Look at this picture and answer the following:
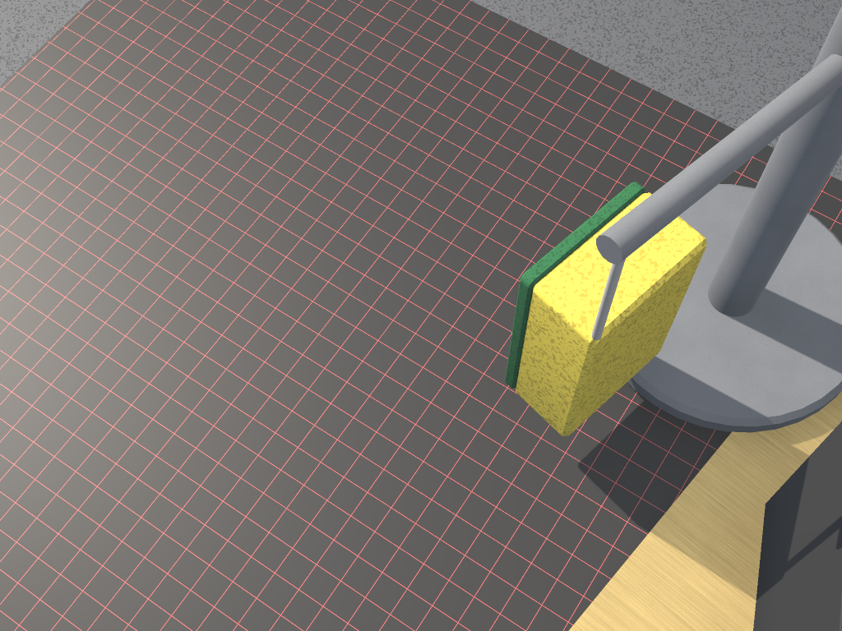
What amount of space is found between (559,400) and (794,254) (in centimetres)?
18.0

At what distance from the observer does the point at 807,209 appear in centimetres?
45.1

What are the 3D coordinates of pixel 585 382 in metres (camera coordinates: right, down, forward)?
(0.065, 0.027, 0.426)

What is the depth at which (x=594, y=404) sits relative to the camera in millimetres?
471

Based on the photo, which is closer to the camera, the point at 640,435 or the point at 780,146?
the point at 780,146

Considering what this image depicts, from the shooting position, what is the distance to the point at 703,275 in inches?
21.53

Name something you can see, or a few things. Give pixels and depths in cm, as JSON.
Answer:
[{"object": "sponge", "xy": [569, 309], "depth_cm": 39.7}]

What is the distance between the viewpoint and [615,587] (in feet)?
1.609

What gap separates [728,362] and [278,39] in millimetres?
324

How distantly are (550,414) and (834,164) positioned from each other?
6.13 inches

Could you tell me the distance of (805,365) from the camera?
52.4 cm

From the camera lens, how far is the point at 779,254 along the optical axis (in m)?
0.483

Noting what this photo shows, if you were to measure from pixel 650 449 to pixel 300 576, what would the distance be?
0.178 meters

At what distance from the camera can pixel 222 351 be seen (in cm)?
54.9

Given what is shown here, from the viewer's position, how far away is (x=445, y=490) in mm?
514

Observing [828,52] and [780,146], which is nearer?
[828,52]

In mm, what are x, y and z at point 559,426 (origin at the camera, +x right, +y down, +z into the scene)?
(61, 49, 473)

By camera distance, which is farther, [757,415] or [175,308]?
[175,308]
